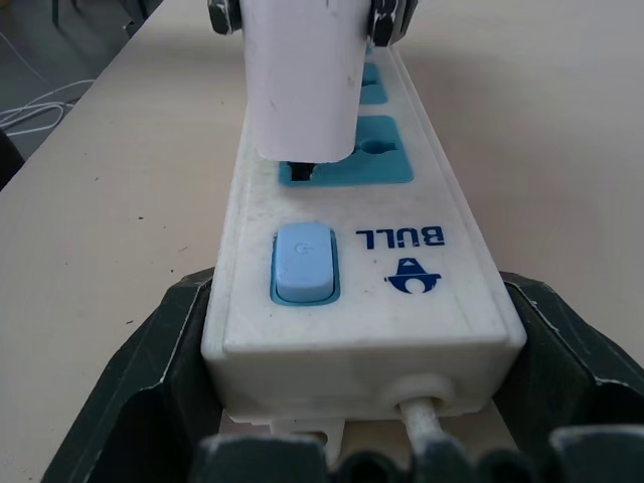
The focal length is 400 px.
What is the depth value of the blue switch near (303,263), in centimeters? 7.3
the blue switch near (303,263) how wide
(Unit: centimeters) 1.2
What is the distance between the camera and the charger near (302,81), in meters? 0.074
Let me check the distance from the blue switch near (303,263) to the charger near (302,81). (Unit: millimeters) 34
